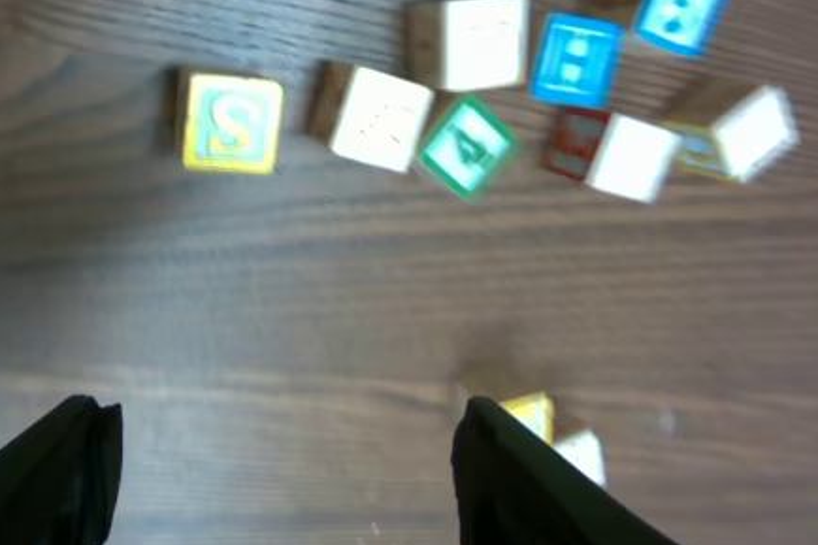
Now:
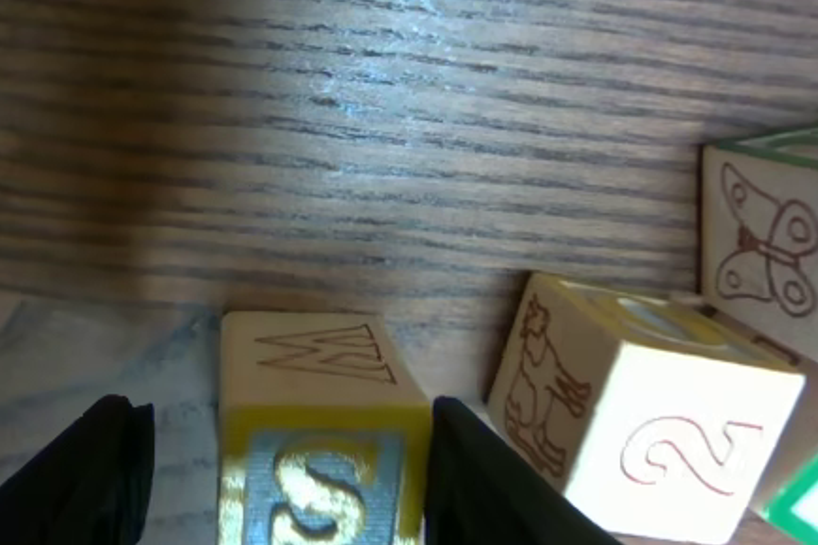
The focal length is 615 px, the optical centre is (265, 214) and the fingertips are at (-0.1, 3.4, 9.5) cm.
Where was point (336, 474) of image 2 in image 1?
[239, 117]
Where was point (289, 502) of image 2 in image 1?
[217, 130]
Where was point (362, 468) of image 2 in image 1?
[251, 114]
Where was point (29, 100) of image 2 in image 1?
out of view
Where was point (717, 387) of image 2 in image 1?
[395, 90]
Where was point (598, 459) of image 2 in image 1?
[347, 121]
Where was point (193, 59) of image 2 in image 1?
out of view
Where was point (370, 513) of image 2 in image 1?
[253, 136]
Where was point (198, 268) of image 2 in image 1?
[165, 42]
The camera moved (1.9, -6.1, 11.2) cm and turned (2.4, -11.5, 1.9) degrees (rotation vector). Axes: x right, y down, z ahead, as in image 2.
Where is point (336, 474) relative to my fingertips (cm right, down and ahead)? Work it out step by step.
Match in image 1: (239, 117)
Lens distortion: small
Corrected for the turn = (239, 117) rotated by (-2.4, 11.5, -1.9) degrees = (360, 141)
Shift in y = 141 − 474 = -333 px
Pixels from centre = 141 − 214 = -73 px
Depth = (focal length × move down − pixels from centre × move ahead) / shift = (615 × (-6.1) − (-73) × 11.2) / (-333) = (-3751.5 − (-817.6)) / (-333) = -2933.9 / (-333) = 8.8 cm
Right of the camera = (x − centre x) × depth / focal length = (336 − 265) × 8.8 / 615 = 1.0 cm
Down from the camera = (y − centre y) × depth / focal length = (474 − 214) × 8.8 / 615 = 3.7 cm
From the fingertips = (right, down, depth) − fingertips = (1.0, 3.7, 8.8) − (-0.1, 3.4, 9.5) = (1.1, 0.3, -0.7) cm
Between the fingers? yes
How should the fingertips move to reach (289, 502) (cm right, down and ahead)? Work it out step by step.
Match in image 1: (217, 130)
Lens distortion: small
Corrected for the turn = (217, 130) rotated by (-2.4, 11.5, -1.9) degrees = (339, 155)
Shift in y = 155 − 502 = -347 px
Pixels from centre = 155 − 214 = -59 px
Depth = (focal length × move down − pixels from centre × move ahead) / shift = (615 × (-6.1) − (-59) × 11.2) / (-347) = (-3751.5 − (-660.8)) / (-347) = -3090.7 / (-347) = 8.9 cm
Right of the camera = (x − centre x) × depth / focal length = (289 − 265) × 8.9 / 615 = 0.3 cm
Down from the camera = (y − centre y) × depth / focal length = (502 − 214) × 8.9 / 615 = 4.2 cm
From the fingertips = (right, down, depth) − fingertips = (0.3, 4.2, 8.9) − (-0.1, 3.4, 9.5) = (0.4, 0.8, -0.6) cm
Between the fingers? yes
